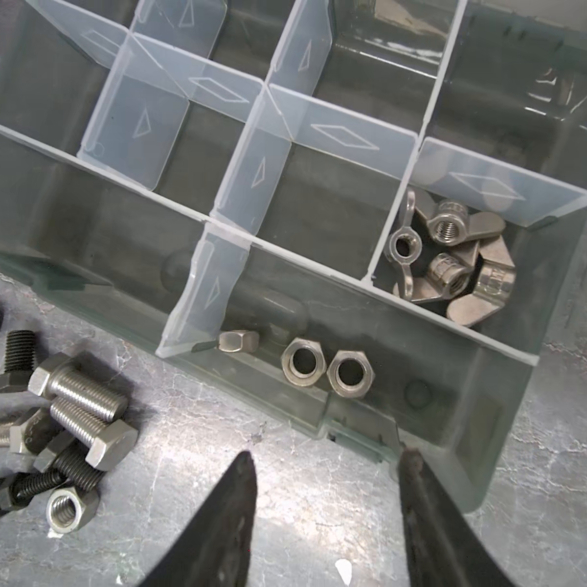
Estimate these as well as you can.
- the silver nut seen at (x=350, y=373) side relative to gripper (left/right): right
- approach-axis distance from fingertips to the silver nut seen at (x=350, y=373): 80 millimeters
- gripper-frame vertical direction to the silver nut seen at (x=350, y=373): down
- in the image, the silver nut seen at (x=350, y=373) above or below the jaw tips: above
